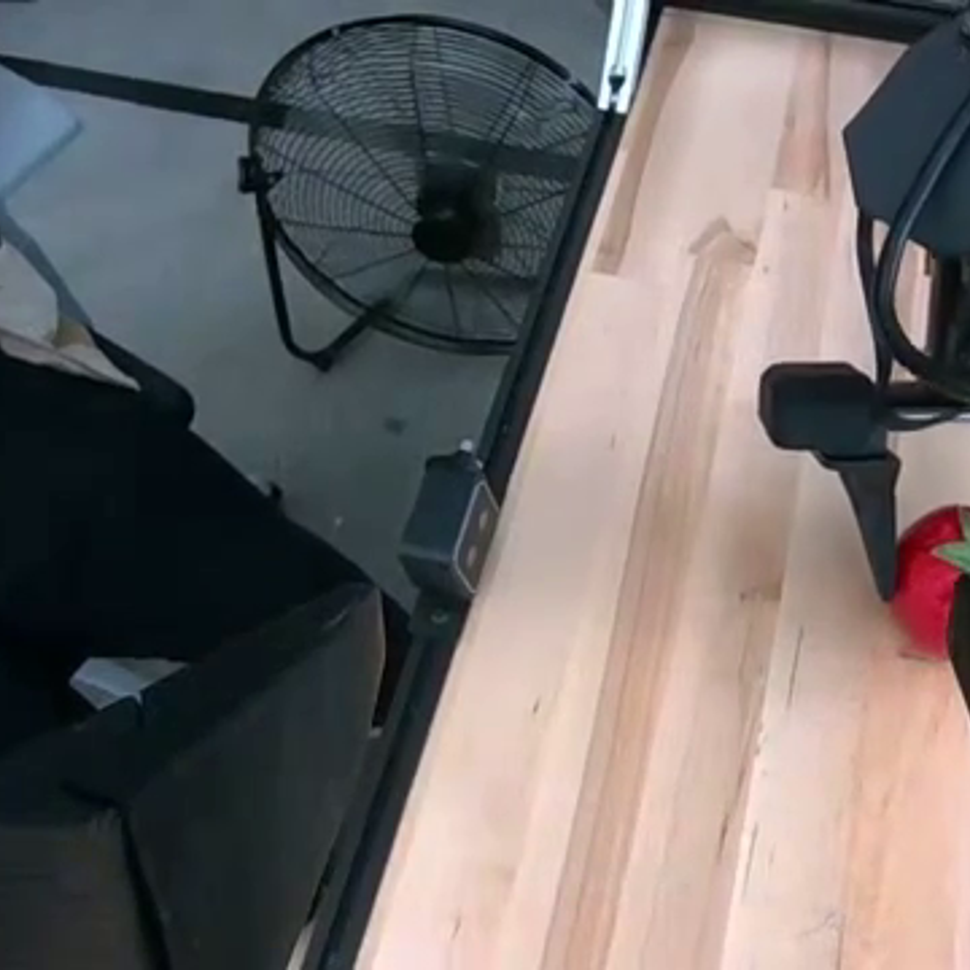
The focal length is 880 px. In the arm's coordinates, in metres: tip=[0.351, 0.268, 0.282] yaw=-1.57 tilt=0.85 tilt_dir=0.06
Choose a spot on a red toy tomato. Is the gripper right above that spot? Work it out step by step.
Red toy tomato: pixel (960, 540)
Going straight down, the gripper lands at: (676, 851)
Error right in the picture ≈ 0.122 m
Error up in the picture ≈ 0.115 m
Picture right, in the arm's axes = (cos(yaw), sin(yaw)) = (cos(-1.57), sin(-1.57)) = (0.001, -1.000)
Picture up, in the arm's axes = (-sin(yaw), cos(yaw)) = (1.000, 0.001)
Move = error right × picture right + error up × picture up = 0.122 × (0.001, -1.000) + 0.115 × (1.000, 0.001) = (0.115, -0.122) m
New position = tip + move = (0.351, 0.268) + (0.115, -0.122) = (0.466, 0.146) m
Length of the move = √(0.115² + (-0.122)²) = 0.168 m
Lined up (within 0.02 m)? 0.168 ≥ 0.02, so no
